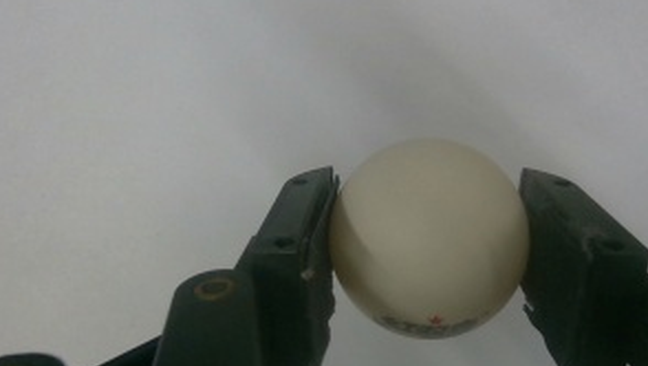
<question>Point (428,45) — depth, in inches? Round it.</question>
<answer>8 in from the camera.</answer>
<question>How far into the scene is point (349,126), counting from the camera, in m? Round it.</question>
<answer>Roughly 0.21 m from the viewpoint.</answer>
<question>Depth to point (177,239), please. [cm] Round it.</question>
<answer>Point (177,239) sits about 20 cm away.</answer>
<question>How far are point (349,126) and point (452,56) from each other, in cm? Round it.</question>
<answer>Just about 6 cm.</answer>
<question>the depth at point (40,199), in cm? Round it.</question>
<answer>It's 20 cm away.</answer>
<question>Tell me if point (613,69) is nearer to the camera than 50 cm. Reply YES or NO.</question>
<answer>YES</answer>
